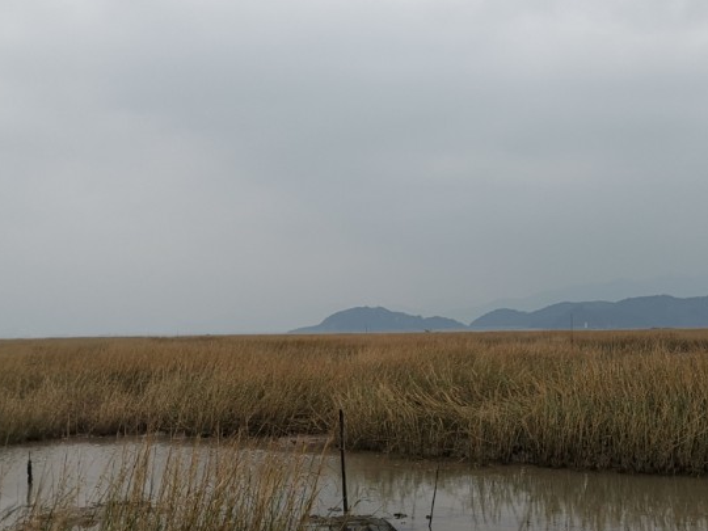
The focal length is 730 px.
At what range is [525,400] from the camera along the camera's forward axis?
34.3 feet

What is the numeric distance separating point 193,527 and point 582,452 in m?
5.84

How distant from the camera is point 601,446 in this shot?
861 cm

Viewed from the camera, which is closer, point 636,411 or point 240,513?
point 240,513

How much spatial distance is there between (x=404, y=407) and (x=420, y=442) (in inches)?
26.5

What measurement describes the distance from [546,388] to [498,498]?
3173mm

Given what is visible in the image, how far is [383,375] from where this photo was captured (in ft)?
44.4

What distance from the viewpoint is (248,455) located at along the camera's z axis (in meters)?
4.91

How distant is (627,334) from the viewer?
119 ft

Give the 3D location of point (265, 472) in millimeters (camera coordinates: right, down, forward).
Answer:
(-531, 1283, 4620)

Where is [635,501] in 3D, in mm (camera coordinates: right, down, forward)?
(2847, 2393, 7196)

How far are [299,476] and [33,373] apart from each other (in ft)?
45.2

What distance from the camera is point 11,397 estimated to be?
13148 millimetres

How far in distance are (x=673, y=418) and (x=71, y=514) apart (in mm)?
6677

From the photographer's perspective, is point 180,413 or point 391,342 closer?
point 180,413

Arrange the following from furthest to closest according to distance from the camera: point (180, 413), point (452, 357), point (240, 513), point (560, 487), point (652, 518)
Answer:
point (452, 357) > point (180, 413) > point (560, 487) > point (652, 518) > point (240, 513)

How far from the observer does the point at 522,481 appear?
8.19 meters

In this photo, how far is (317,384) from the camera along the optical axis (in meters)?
13.4

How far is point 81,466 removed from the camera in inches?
385

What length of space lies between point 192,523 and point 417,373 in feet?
31.3

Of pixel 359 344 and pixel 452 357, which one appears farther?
pixel 359 344

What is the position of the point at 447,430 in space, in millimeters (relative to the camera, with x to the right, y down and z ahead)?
(1308, 2278, 10005)

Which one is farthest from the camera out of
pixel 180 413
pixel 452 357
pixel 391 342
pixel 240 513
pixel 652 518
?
pixel 391 342
